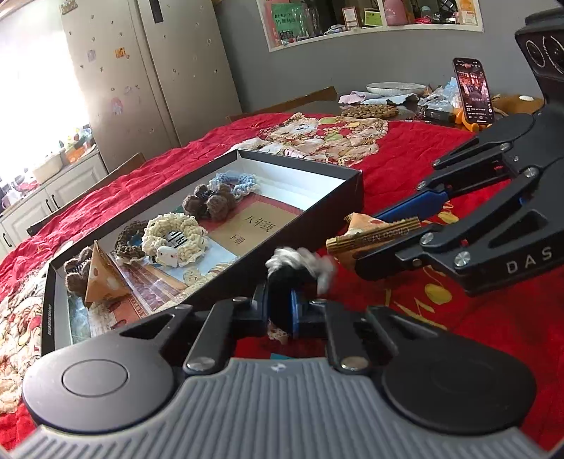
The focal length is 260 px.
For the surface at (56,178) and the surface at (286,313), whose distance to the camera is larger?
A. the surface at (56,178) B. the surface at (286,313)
A. the surface at (56,178)
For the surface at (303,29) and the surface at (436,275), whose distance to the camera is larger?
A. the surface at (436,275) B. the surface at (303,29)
B. the surface at (303,29)
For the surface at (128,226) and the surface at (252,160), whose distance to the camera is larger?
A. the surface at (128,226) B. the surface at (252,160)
B. the surface at (252,160)
